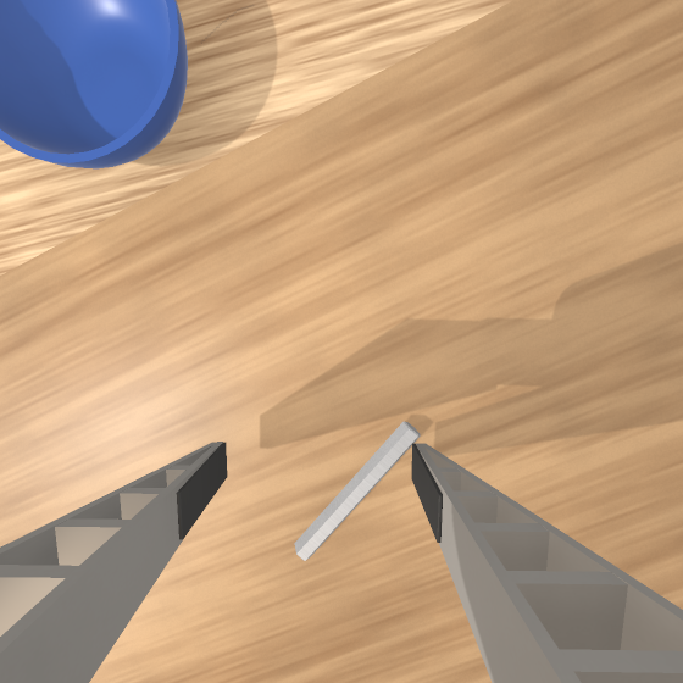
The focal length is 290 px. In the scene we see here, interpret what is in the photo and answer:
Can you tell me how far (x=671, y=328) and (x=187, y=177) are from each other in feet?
0.696

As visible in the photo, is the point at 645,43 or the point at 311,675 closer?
the point at 645,43

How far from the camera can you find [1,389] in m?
0.136

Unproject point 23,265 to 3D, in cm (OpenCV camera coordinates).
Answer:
(-14.5, -3.5, 13.1)

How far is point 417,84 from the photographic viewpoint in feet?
0.379

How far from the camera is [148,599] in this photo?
0.461ft

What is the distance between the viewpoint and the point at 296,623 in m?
0.137

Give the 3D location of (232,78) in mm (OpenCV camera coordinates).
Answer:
(-46, -110, 120)

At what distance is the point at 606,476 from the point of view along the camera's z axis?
4.85 inches

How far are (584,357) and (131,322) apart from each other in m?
0.198

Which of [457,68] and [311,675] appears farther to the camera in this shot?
[311,675]

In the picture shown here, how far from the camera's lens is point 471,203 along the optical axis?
11.8cm

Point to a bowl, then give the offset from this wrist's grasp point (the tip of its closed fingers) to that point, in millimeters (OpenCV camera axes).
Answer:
(90, 78), offset (-95, -157, 3)

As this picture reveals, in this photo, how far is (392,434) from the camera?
0.123 meters

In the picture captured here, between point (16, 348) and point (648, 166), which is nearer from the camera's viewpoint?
point (648, 166)

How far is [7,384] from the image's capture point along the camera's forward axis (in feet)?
0.446

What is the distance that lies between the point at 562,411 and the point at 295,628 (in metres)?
0.159

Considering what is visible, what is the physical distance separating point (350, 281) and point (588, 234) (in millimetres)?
98
